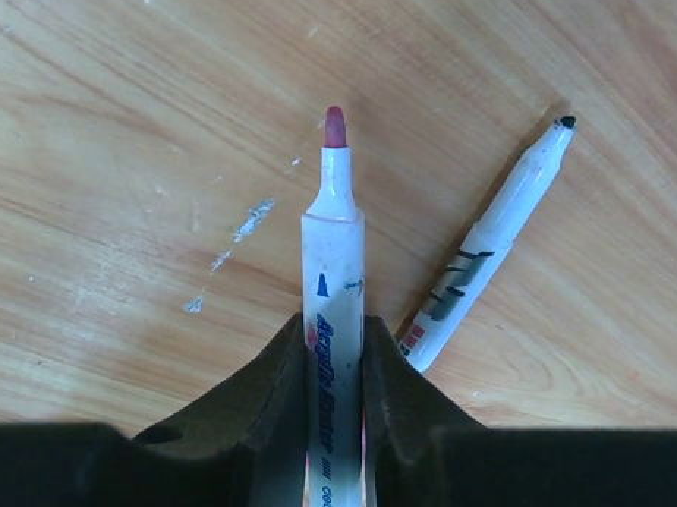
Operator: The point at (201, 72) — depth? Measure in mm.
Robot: 107
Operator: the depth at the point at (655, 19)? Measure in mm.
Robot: 101
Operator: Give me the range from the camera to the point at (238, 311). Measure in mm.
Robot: 150
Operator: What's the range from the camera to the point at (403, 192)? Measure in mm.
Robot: 126
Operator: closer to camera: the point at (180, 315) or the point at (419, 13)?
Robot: point at (419, 13)
